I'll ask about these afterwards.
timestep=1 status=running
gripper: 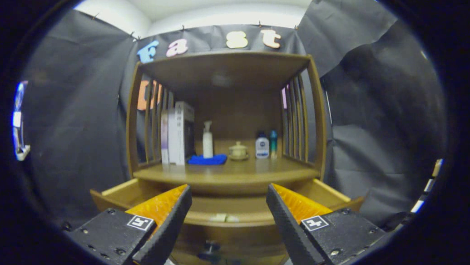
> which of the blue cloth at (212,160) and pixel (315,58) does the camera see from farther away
Ranking the blue cloth at (212,160) and pixel (315,58) by depth, the farther comes out as pixel (315,58).
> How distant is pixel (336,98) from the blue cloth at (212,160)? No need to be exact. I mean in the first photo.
The actual distance between the blue cloth at (212,160) and pixel (336,98) is close to 0.94 meters.
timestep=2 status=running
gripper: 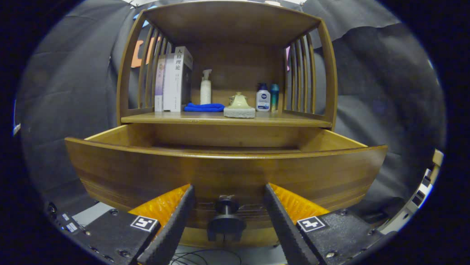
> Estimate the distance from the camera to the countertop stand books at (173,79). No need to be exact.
The countertop stand books at (173,79) have a depth from the camera of 0.43 meters.
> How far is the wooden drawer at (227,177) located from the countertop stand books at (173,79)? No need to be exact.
The wooden drawer at (227,177) and the countertop stand books at (173,79) sit about 0.44 meters from each other.
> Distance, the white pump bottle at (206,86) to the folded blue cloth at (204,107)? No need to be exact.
The distance separating the white pump bottle at (206,86) and the folded blue cloth at (204,107) is roughly 0.14 meters.
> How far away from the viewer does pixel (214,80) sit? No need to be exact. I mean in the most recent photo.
Pixel (214,80) has a depth from the camera of 0.60 meters.
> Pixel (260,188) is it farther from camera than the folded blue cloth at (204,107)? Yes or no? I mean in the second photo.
no
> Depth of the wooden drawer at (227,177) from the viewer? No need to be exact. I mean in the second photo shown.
Along the camera's viewing axis, the wooden drawer at (227,177) is 0.14 meters out.
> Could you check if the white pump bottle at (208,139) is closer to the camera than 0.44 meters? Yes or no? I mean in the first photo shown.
no
